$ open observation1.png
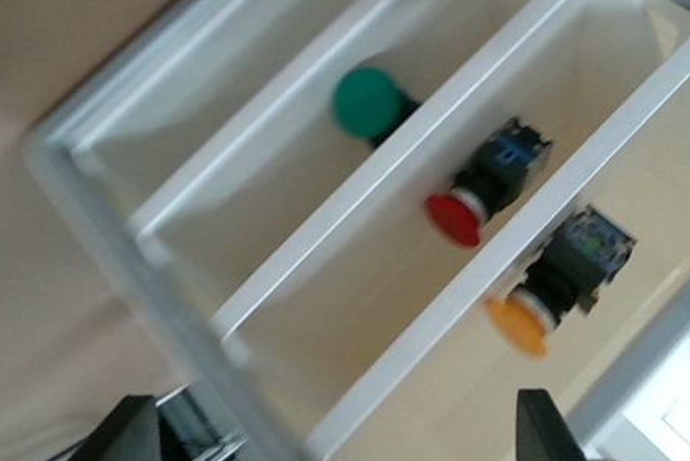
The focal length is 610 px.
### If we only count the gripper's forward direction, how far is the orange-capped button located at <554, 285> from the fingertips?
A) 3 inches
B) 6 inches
B

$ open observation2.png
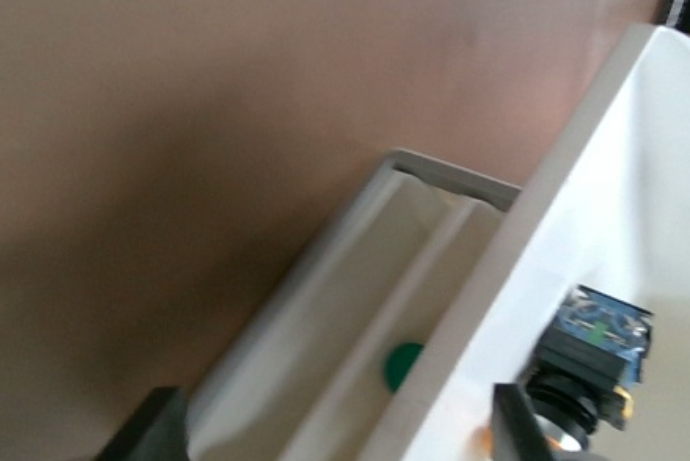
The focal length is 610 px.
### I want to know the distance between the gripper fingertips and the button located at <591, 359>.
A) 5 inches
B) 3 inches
A

